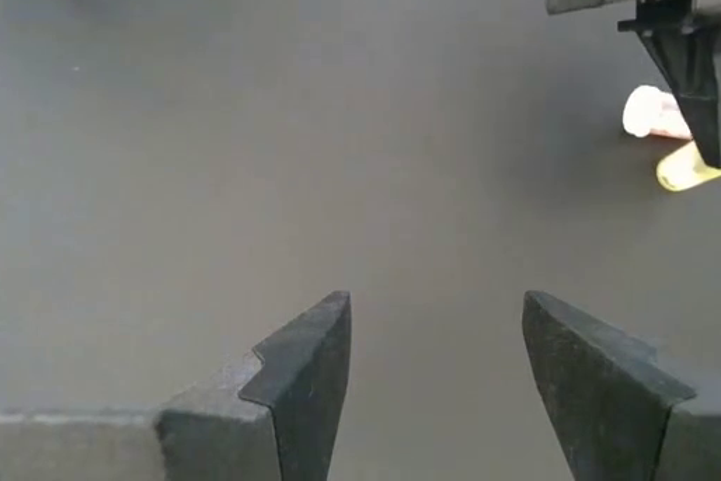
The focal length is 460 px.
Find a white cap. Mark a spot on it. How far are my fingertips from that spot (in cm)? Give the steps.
Where the fingertips would meet: pixel (434, 312), depth ≈ 11.0 cm
White cap: pixel (643, 110), depth ≈ 25.9 cm
Forward = object depth - fingertip depth = 25.9 - 11.0 = 14.9 cm
Right of the fingertips ≈ 13.4 cm
Down from the fingertips ≈ -9.0 cm
Straight-line distance = √(forward² + right² + down²) = √(14.9² + 13.4² + (-9.0)²) = 22.0 cm
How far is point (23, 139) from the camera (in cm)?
25.7
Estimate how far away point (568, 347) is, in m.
0.082
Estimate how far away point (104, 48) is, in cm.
26.9
